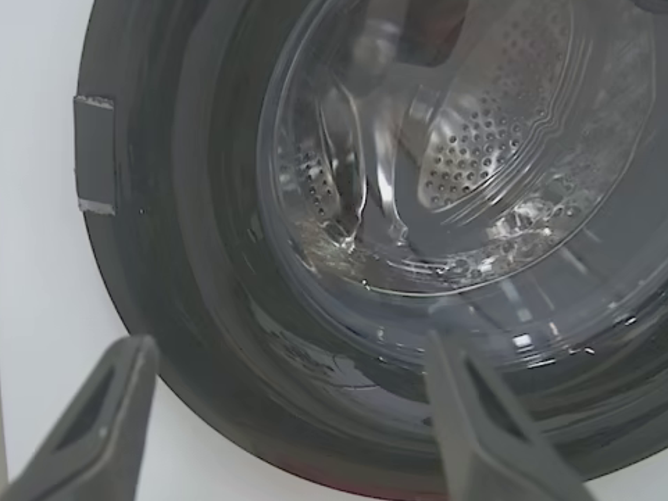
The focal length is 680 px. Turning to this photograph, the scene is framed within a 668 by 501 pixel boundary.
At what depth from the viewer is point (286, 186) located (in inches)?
15.81

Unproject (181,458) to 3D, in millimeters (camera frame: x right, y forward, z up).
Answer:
(-109, 467, -148)

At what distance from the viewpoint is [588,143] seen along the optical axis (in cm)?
43.3

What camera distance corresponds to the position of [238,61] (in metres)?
0.347

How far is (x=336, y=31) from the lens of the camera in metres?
0.366

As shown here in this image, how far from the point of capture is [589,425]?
0.430 metres

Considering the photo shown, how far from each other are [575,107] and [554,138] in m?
0.022

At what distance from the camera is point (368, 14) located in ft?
1.202

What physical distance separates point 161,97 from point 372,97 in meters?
0.126

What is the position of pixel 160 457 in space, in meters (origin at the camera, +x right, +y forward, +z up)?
(-0.123, 0.462, -0.146)

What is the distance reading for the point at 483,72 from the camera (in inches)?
15.84

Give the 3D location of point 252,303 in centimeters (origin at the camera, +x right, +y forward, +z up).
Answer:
(-5.1, 40.9, -3.3)

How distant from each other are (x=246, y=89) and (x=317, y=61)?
0.044 metres

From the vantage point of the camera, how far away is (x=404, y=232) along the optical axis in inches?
17.25

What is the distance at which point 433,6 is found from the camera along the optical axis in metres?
0.374

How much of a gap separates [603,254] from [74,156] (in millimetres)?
331

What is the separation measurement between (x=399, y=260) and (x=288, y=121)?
12.1 cm

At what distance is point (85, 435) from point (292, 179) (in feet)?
1.064

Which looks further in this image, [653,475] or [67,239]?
[653,475]
